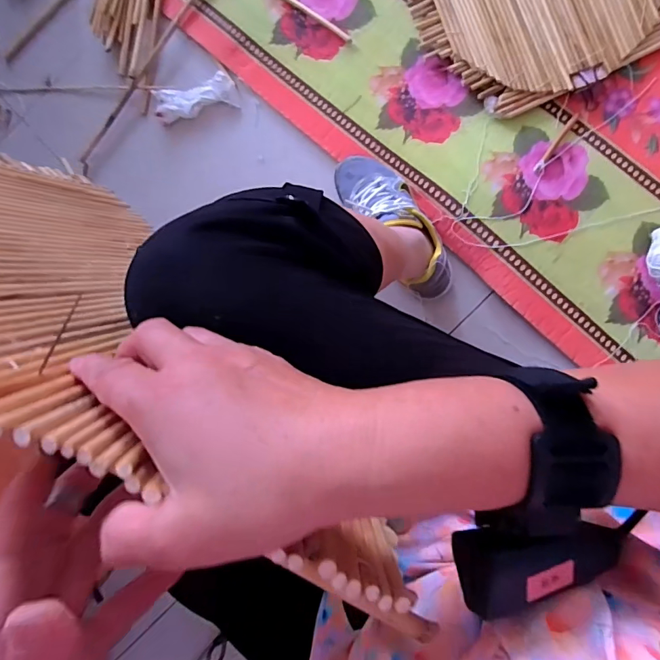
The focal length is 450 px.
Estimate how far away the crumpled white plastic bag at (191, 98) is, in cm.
77.2
